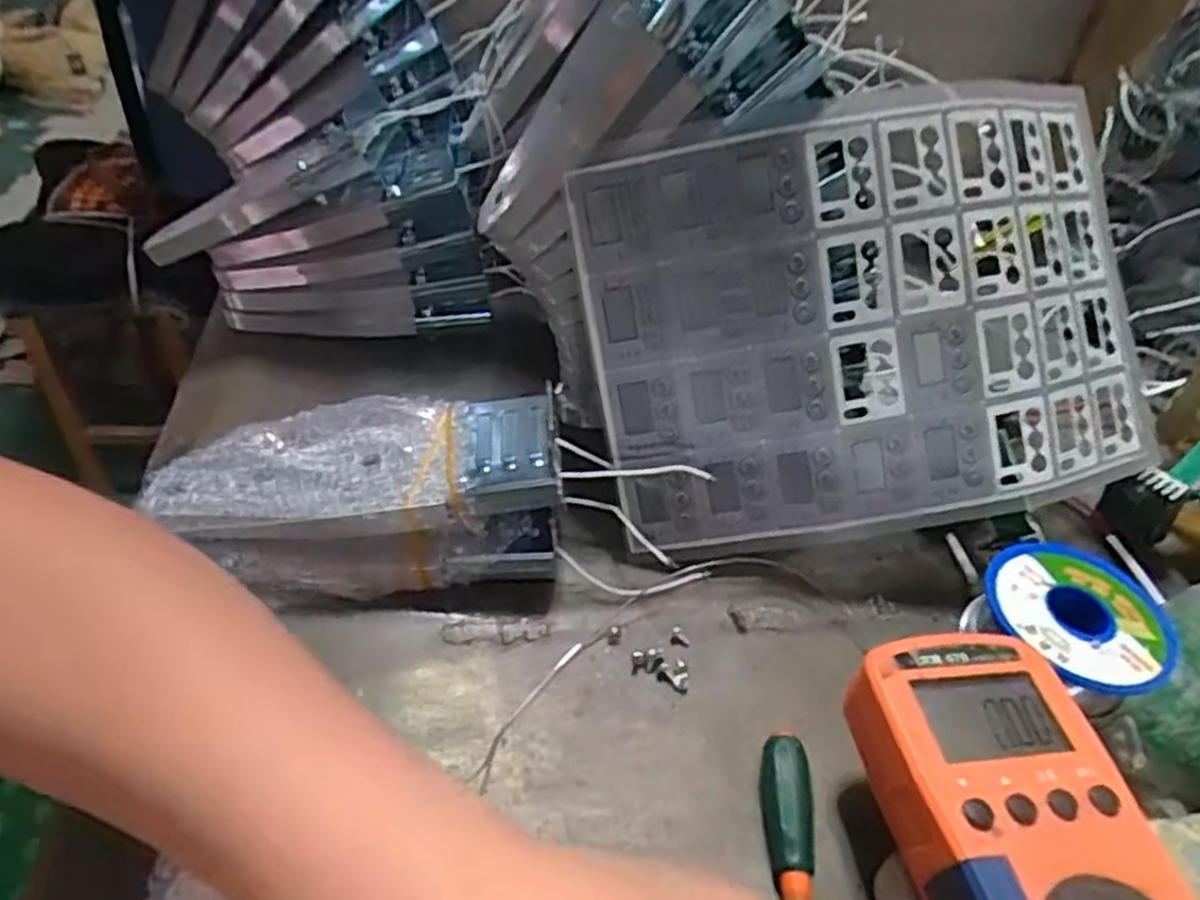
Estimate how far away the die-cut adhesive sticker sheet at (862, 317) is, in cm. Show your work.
Edges: (592, 370), (1117, 265)
Real size ≈ 24.0 cm
Size in the image = √((1117 - 592)² + (370 - 265)²) = 535 px
Focal length ≈ 800 px
Depth = focal length × real size / size in the image = 800 × 24.0 / 535 = 35.9 cm
